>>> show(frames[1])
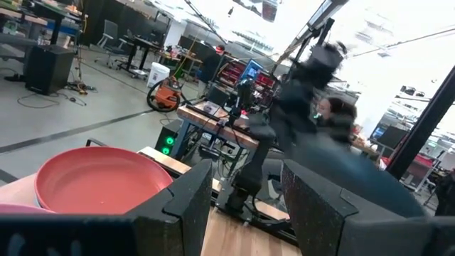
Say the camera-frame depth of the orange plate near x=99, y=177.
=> 0.38 meters
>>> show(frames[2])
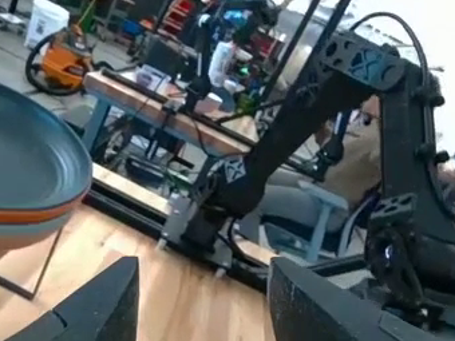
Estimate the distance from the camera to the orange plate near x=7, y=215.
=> 0.25 meters
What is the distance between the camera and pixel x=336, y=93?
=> 0.56 meters
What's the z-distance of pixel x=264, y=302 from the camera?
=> 0.70 meters
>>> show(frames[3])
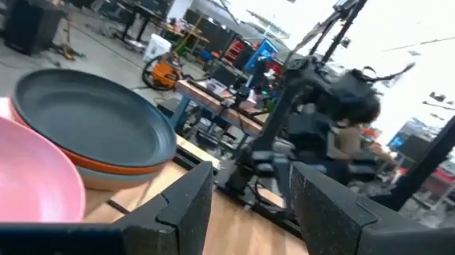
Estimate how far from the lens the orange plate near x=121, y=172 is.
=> 0.27 meters
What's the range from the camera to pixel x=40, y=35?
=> 2.97 meters
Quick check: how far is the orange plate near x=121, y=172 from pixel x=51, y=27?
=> 3.72 meters
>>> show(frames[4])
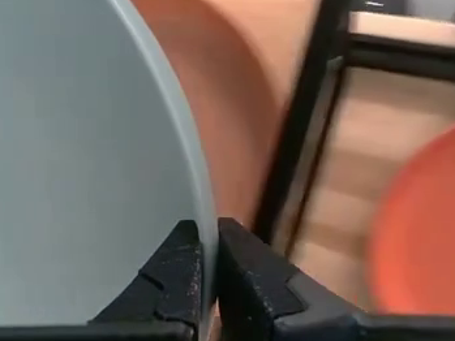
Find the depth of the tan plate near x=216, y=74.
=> 0.21 meters
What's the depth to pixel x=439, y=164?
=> 0.31 meters
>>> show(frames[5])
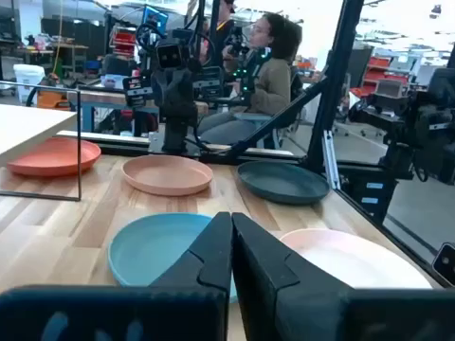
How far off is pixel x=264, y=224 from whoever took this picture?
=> 0.51 meters
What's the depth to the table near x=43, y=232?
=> 0.40 meters
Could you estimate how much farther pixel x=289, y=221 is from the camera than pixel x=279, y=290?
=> 0.47 meters
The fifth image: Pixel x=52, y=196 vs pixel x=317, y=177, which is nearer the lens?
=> pixel x=52, y=196
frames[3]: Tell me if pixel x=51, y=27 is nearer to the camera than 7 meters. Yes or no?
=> yes
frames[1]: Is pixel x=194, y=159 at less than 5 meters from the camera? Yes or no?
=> yes
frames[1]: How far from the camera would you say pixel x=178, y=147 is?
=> 2.03 meters
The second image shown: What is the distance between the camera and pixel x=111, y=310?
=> 0.07 meters
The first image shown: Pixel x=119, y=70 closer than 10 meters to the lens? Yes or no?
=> yes
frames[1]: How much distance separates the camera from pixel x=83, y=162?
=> 0.37 meters
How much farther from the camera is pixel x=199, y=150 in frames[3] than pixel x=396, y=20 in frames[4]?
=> 0.54 meters
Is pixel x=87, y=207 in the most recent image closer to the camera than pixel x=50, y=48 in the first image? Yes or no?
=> yes
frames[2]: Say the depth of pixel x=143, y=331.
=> 0.50 meters
